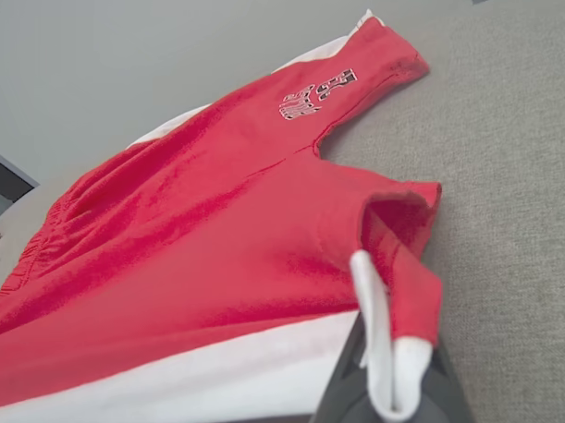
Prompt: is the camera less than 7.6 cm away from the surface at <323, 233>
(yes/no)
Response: No

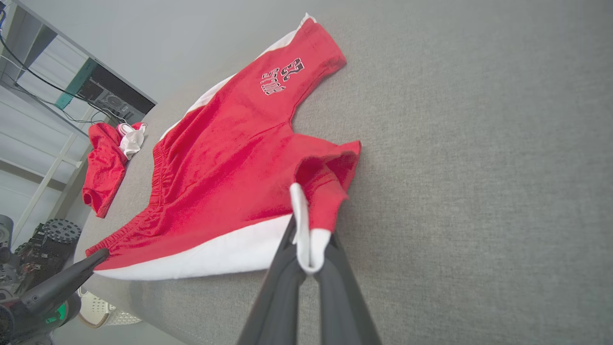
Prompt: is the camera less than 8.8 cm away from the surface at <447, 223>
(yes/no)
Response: No

